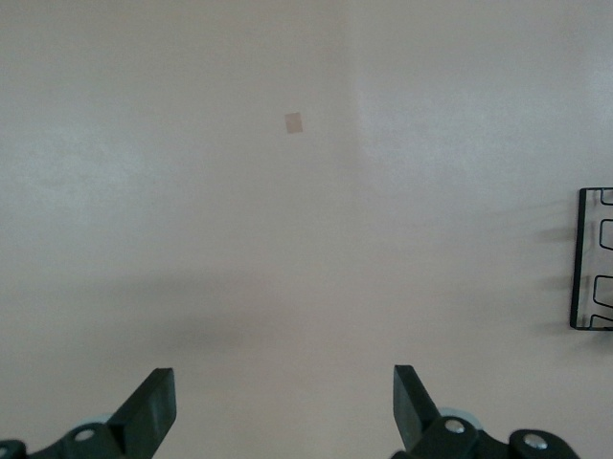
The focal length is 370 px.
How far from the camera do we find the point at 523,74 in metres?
0.560

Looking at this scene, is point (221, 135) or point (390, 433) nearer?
point (221, 135)

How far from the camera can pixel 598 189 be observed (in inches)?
22.54

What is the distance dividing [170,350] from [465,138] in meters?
0.575

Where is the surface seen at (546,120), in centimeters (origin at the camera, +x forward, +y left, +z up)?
(56.6, -36.5, 17.5)

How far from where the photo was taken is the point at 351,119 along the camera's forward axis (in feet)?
1.859

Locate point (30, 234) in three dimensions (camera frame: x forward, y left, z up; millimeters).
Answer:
(582, 442, -2)

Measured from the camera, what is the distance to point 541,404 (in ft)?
1.984

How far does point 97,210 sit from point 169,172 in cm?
13.0

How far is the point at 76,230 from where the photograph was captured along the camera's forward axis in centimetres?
58.2

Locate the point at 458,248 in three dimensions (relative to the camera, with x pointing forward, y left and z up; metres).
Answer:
(0.584, -0.235, -0.023)

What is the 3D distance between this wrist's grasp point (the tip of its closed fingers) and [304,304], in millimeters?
430

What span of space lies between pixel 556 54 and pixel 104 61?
2.250 ft

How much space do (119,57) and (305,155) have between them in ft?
1.044

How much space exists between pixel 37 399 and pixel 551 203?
0.886 m

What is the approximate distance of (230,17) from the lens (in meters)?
0.553

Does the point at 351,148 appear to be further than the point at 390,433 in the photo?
No

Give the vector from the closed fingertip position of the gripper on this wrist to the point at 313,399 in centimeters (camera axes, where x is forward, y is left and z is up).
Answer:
(44.1, -1.7, -20.9)

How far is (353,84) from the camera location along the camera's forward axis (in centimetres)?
56.2

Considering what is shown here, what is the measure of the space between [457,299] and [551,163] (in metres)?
0.257

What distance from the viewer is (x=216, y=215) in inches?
22.81

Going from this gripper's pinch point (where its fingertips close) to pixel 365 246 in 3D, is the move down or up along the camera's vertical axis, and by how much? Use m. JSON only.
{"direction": "up", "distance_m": 0.043}

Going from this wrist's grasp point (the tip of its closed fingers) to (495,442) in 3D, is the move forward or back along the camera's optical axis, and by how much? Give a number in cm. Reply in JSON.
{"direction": "back", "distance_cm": 5.8}

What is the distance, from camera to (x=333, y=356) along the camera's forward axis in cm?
59.9
